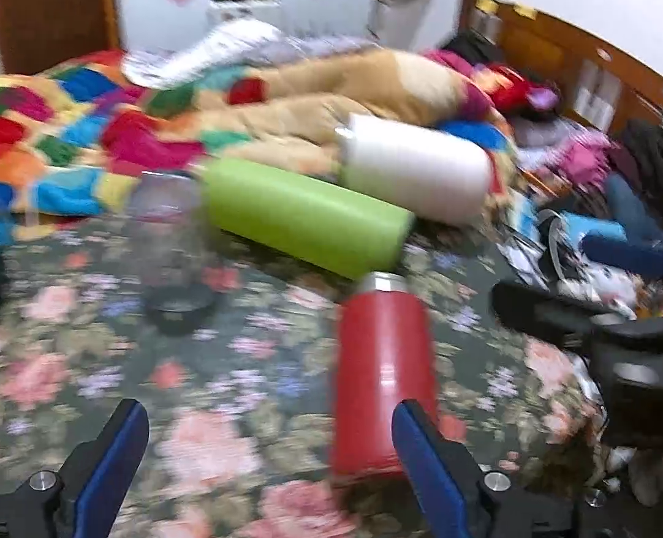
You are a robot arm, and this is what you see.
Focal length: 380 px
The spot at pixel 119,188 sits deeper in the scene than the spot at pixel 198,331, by 0.22 meters.
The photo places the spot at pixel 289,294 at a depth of 0.29 meters.
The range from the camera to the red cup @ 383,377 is 0.19 meters.
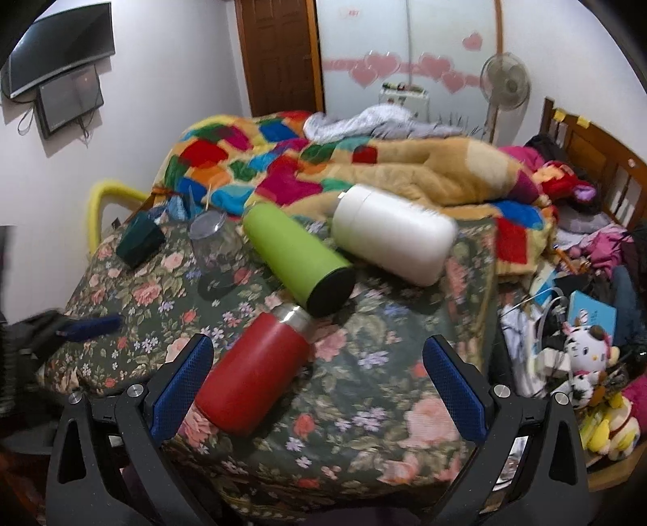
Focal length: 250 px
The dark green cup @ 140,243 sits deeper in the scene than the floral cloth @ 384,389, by 0.14 meters.
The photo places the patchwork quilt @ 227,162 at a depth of 0.75 meters.
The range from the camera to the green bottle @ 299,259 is 0.25 meters.
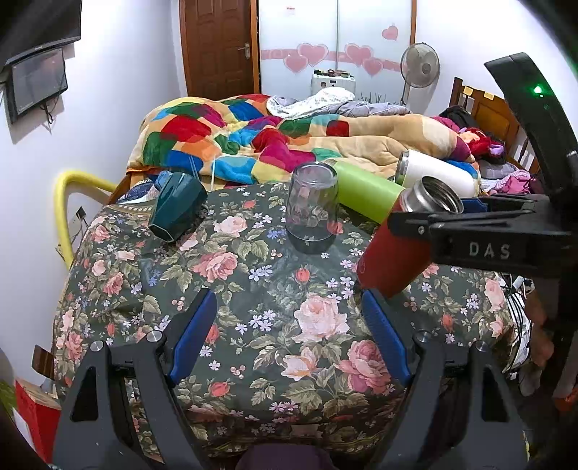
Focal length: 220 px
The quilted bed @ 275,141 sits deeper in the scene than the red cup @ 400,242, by 0.46 meters.
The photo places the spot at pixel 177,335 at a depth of 0.08 meters.
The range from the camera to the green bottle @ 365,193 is 0.29 meters.
